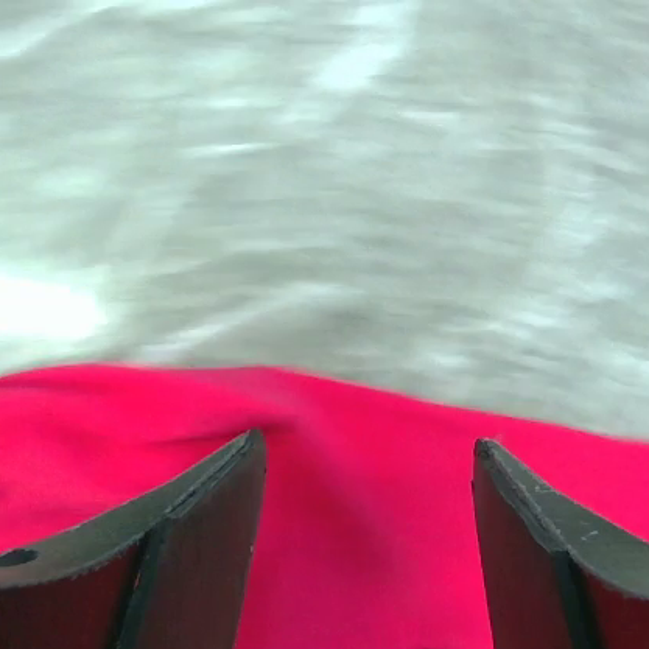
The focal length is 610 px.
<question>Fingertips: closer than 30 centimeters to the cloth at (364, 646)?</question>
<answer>Yes.</answer>
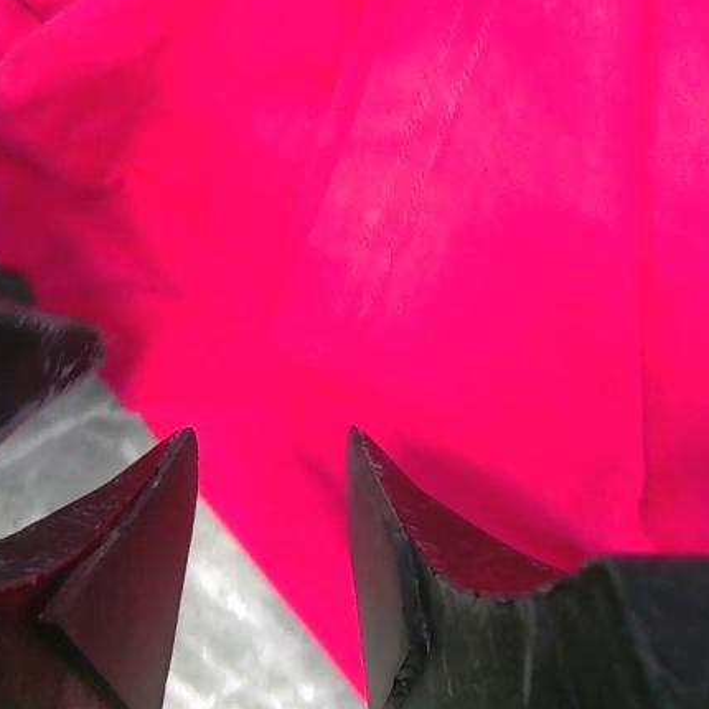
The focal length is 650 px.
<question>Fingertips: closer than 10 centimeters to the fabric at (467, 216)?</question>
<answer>Yes.</answer>
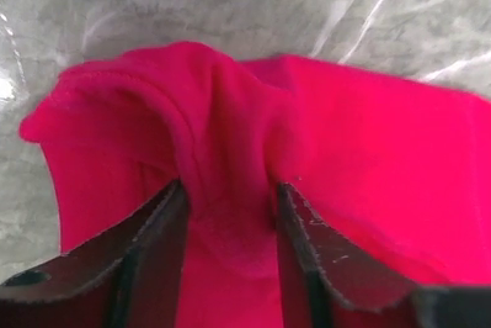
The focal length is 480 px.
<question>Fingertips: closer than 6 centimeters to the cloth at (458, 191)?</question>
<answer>No.</answer>
